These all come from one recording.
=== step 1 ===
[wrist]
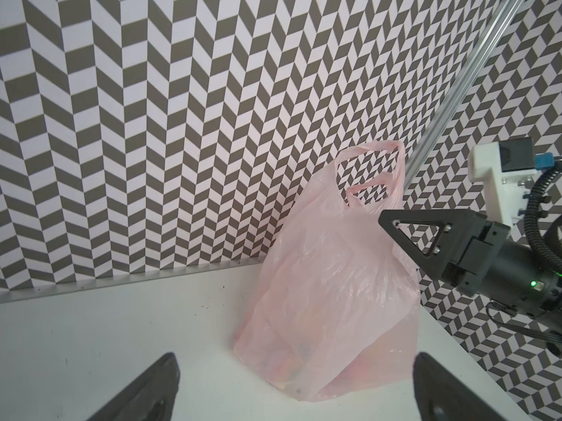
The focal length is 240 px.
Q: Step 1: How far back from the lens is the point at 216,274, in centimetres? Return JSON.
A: {"result_cm": 48.8}
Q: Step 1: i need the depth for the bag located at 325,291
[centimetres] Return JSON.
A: {"result_cm": 26.7}
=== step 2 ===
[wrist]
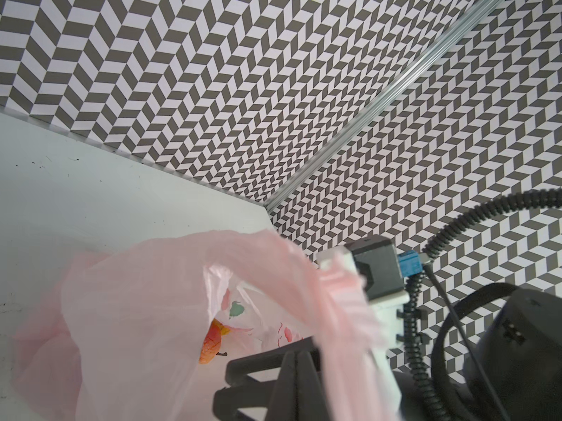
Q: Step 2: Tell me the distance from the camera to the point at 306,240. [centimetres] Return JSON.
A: {"result_cm": 77.5}
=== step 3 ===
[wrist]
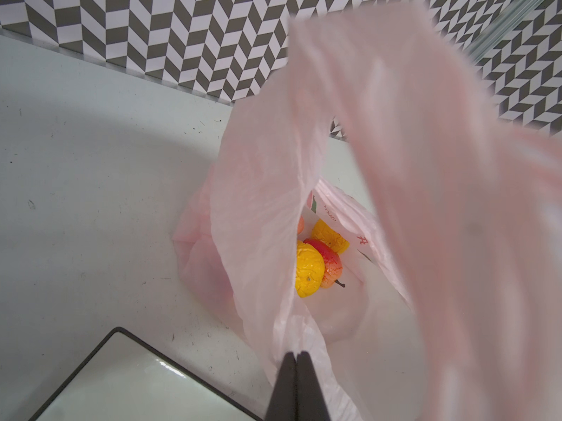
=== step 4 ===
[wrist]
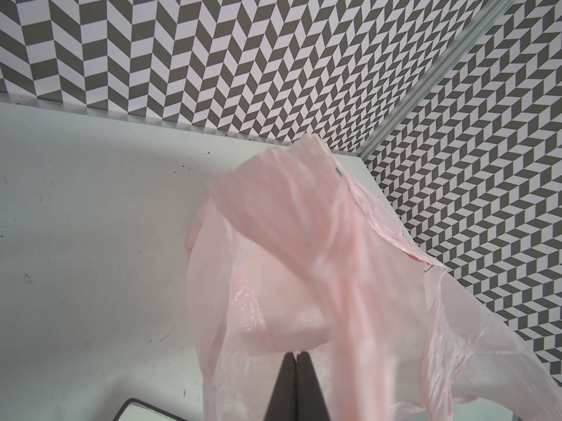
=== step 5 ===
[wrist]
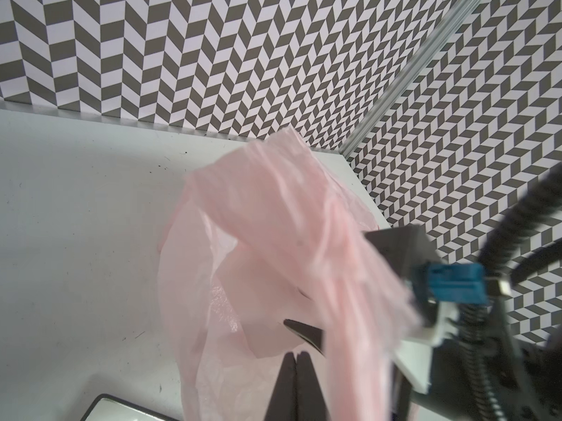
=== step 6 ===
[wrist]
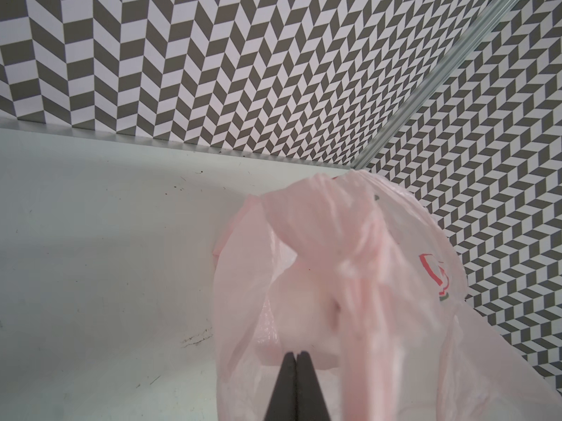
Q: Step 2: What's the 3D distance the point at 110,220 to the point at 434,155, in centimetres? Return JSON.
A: {"result_cm": 72.1}
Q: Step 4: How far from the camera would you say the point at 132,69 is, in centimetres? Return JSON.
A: {"result_cm": 34.0}
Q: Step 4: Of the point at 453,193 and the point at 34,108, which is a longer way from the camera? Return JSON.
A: {"result": "point at 453,193"}
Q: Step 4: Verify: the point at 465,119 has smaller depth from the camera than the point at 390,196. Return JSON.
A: {"result": true}
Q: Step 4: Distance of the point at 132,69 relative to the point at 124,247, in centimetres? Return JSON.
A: {"result_cm": 23.3}
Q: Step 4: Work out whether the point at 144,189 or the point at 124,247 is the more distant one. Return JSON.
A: {"result": "point at 144,189"}
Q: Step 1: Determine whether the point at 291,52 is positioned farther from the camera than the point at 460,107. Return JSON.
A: {"result": false}
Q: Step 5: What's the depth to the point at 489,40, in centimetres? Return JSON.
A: {"result_cm": 53.6}
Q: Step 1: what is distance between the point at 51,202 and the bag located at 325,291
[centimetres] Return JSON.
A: {"result_cm": 38.4}
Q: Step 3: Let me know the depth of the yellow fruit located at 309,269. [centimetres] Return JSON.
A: {"result_cm": 28.7}
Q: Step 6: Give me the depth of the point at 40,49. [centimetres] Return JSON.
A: {"result_cm": 26.5}
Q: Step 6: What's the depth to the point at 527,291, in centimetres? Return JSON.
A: {"result_cm": 51.8}
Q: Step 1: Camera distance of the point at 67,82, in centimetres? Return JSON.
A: {"result_cm": 28.3}
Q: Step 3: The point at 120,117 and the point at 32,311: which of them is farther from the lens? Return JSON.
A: {"result": "point at 120,117"}
